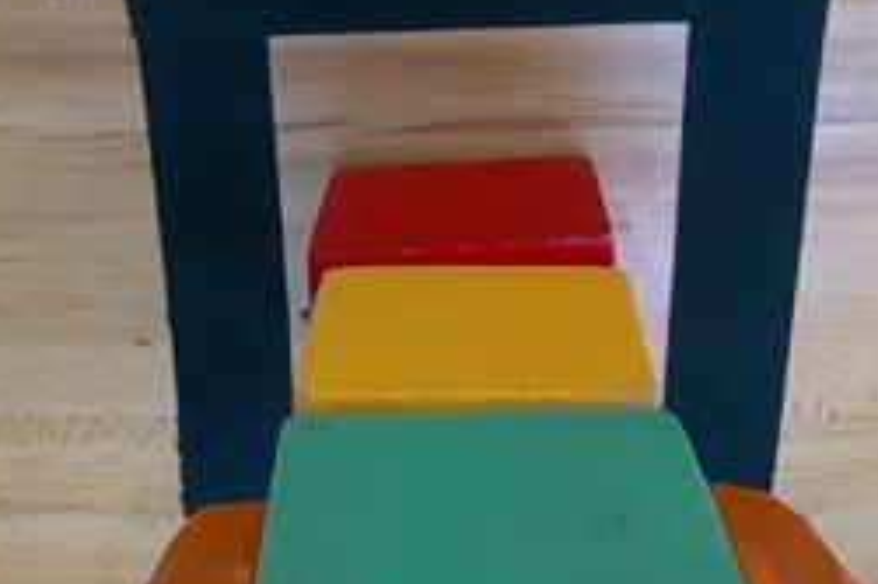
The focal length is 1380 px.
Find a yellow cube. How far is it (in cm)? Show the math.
Position in the image: (407, 337)
Edges: (309, 339), (641, 339)
Size in the image = 641 − 309 = 332 px
Actual size ≈ 3.7 cm
Depth = focal length × actual size / size in the image = 1380 × 3.7 / 332 = 15.4 cm
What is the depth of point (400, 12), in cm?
20.3
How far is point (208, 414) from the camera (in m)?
0.235
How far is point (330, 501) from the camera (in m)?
0.129
